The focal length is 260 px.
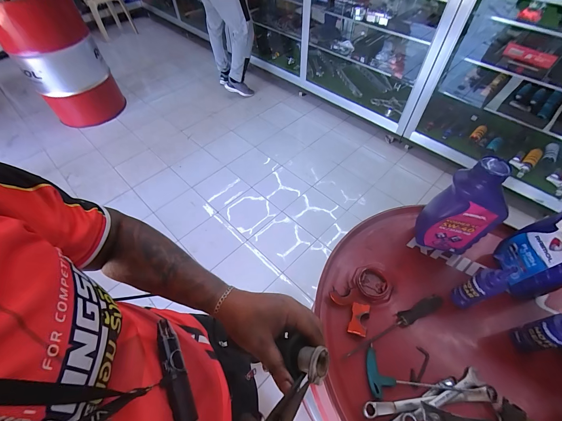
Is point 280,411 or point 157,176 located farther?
point 157,176

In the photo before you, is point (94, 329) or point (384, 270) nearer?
point (94, 329)

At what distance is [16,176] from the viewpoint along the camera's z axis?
0.839 ft

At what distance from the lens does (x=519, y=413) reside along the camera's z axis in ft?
1.331

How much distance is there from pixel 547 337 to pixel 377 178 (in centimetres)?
175.0

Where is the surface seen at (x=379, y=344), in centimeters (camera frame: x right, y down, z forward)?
(18.0, 24.5, 48.2)

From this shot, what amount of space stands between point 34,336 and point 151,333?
0.578 ft

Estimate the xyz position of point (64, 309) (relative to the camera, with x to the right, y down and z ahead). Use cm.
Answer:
(-17.4, 7.9, 21.1)

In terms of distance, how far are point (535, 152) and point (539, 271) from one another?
5.592ft

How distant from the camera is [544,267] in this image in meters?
0.462

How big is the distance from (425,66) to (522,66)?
19.49 inches

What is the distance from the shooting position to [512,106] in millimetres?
1498

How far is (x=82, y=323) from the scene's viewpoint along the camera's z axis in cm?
22.0

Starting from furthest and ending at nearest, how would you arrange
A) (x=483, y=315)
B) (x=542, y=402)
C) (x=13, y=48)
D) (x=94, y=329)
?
(x=13, y=48)
(x=483, y=315)
(x=542, y=402)
(x=94, y=329)

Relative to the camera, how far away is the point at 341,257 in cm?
58.3

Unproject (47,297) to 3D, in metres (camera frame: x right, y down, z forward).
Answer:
(-0.179, 0.067, 0.202)

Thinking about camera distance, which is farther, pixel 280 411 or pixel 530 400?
pixel 530 400

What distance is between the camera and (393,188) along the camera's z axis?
209.5 cm

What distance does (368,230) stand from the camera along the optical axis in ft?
2.008

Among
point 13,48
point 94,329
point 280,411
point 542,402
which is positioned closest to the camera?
point 94,329

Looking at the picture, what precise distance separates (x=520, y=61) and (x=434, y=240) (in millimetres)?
1569

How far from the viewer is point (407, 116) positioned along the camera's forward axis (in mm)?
1859

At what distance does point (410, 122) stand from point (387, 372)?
1816 mm
